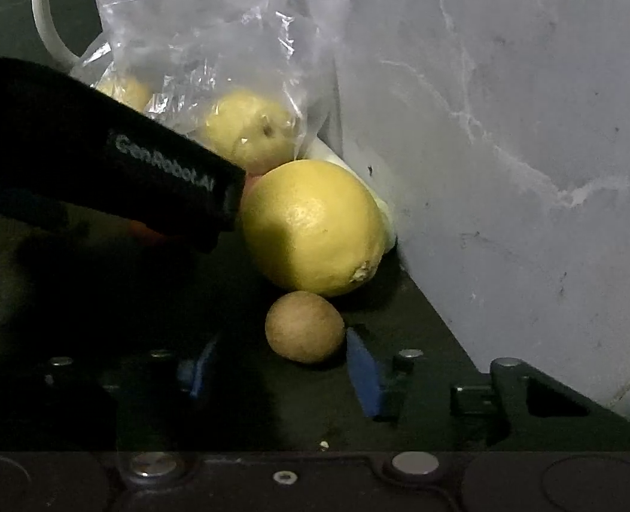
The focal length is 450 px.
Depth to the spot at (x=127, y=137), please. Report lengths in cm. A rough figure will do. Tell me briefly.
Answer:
Close to 9 cm.
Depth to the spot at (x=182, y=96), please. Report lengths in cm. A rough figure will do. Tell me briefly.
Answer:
Close to 22 cm.
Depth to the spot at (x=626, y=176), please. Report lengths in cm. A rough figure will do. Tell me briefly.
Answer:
Close to 9 cm.
